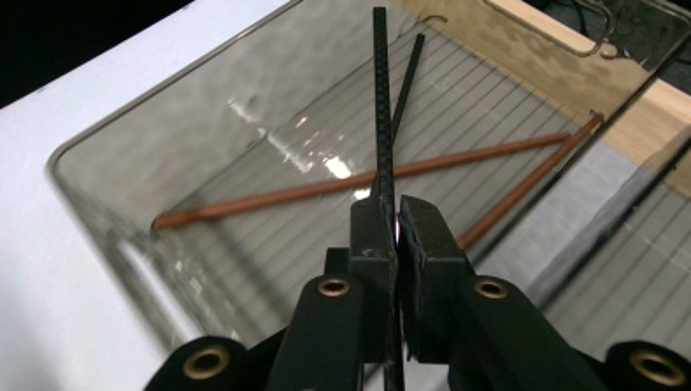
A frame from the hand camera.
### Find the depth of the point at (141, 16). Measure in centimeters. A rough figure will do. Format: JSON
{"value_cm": 34}

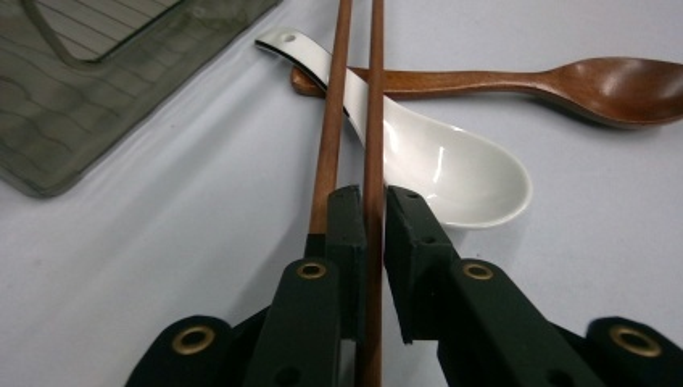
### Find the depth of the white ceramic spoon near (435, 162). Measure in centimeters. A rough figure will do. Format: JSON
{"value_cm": 13}

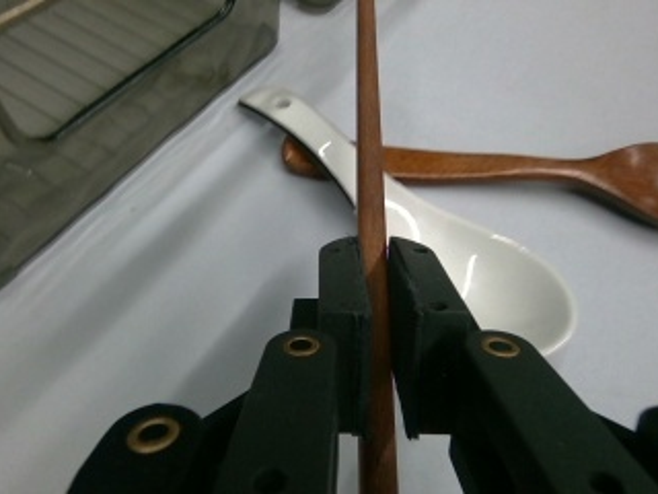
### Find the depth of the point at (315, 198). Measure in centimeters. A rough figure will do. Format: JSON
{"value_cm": 15}

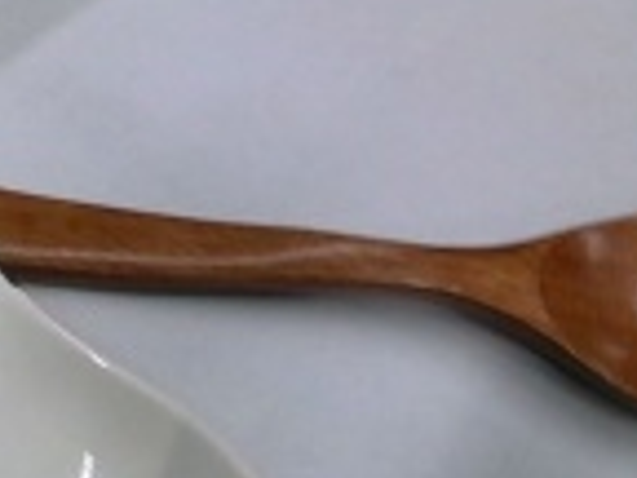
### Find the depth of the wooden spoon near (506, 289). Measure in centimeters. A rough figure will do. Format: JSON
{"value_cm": 16}

